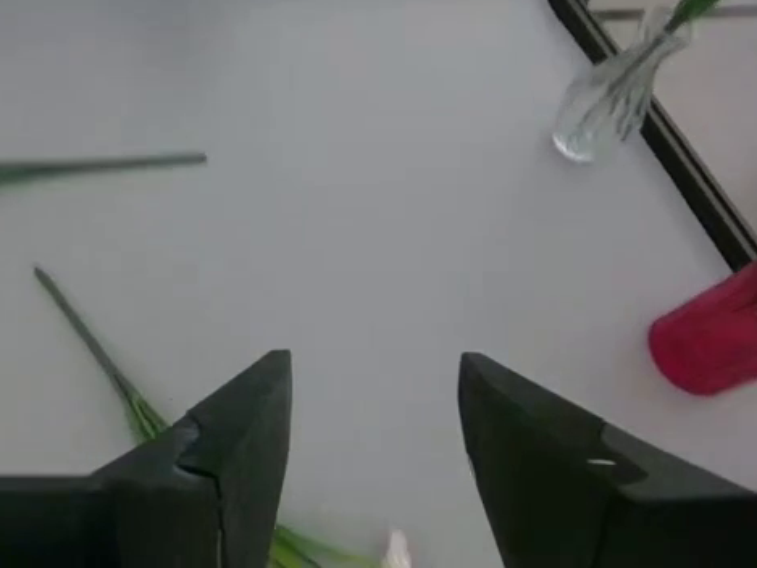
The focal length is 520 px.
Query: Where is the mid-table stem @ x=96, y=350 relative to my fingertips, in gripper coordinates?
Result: 139 millimeters left, then 80 millimeters down, then 156 millimeters forward
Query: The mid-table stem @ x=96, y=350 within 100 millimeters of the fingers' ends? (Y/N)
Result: N
